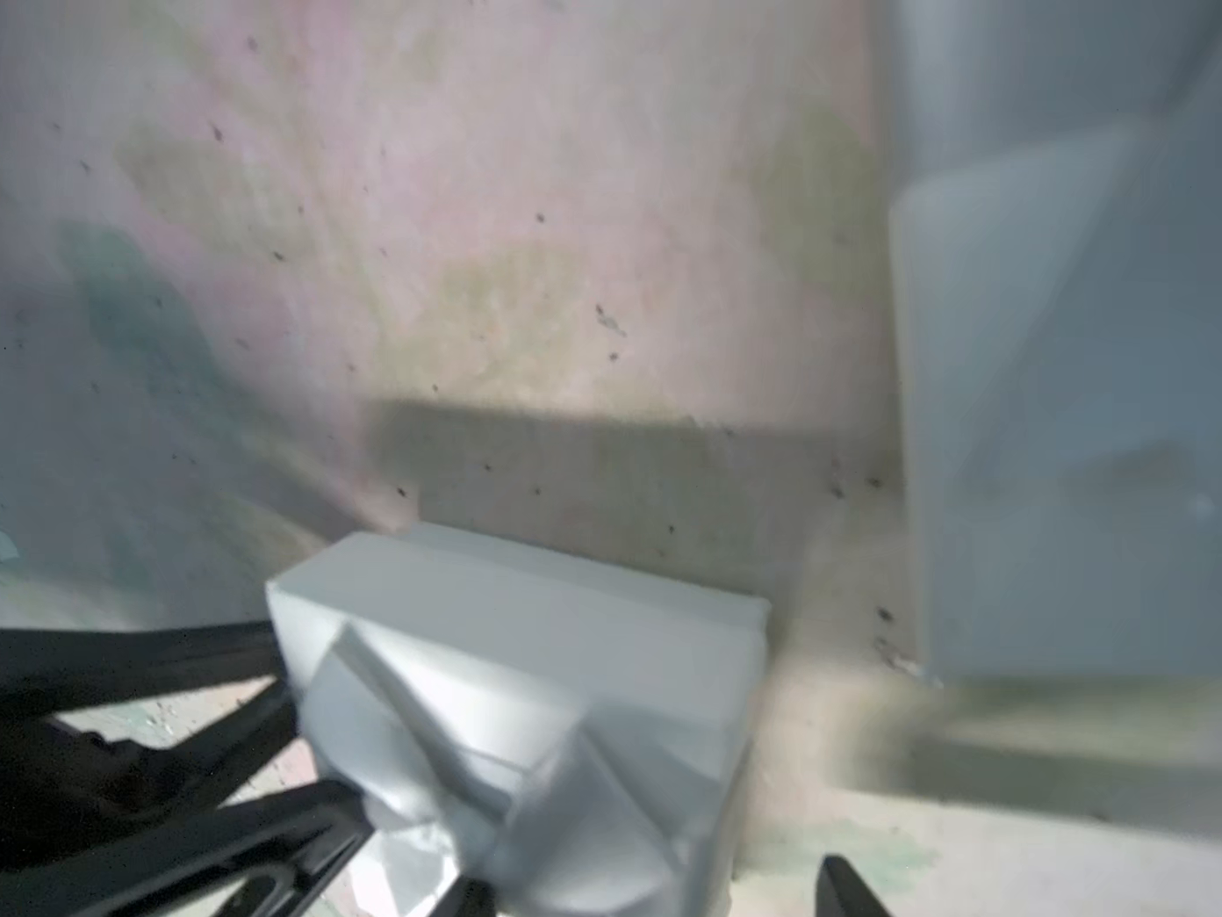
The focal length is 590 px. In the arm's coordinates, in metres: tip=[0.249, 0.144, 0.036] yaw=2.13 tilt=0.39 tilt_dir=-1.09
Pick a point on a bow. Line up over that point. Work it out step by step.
Bow: at (521, 823)
Going straight down, the gripper lands at: (646, 884)
Offset right in the image ~ -0.013 m
Offset up in the image ~ 0.020 m
Image right, in the arm's axes = (cos(yaw), sin(yaw)) = (cos(2.13), sin(2.13)) = (-0.531, 0.848)
Image up, in the arm's axes = (-sin(yaw), cos(yaw)) = (-0.848, -0.531)
Move = offset right * image right + offset up * image up = -0.013 * (-0.531, 0.848) + 0.020 * (-0.848, -0.531) = (-0.010, -0.022) m
Target = tip + move = (0.249, 0.144) + (-0.010, -0.022) = (0.239, 0.122) m
Length of the move = sqrt((-0.010)**2 + (-0.022)**2) = 0.024 m
Lined up before moving (within 0.02 m)? 0.024 >= 0.02, so no
